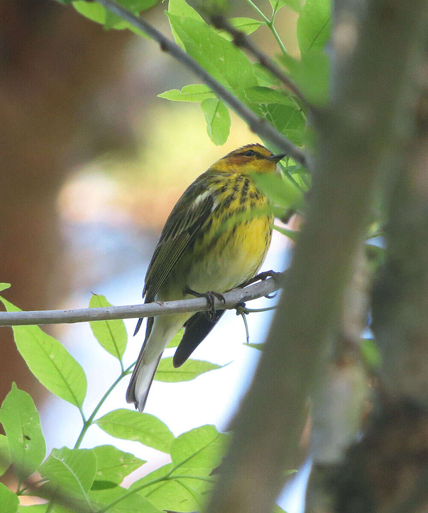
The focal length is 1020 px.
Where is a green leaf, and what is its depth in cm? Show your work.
Position in the image: (215, 53)
Edges: (167, 12), (251, 86)
Size in the image = sqrt((251 - 167)^2 + (86 - 12)^2) = 112 px
Real size ≈ 5.4 cm
Depth = focal length * real size / size in the image = 1020 * 5.4 / 112 = 49.2 cm
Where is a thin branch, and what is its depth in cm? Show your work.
Position in the image: (258, 55)
Edges: (212, 15), (313, 107)
Size in the image = sqrt((313 - 212)^2 + (107 - 15)^2) = 137 px
Real size ≈ 5.5 cm
Depth = focal length * real size / size in the image = 1020 * 5.5 / 137 = 40.9 cm
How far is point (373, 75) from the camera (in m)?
0.35
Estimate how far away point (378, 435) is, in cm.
36.9
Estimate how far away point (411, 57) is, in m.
0.35
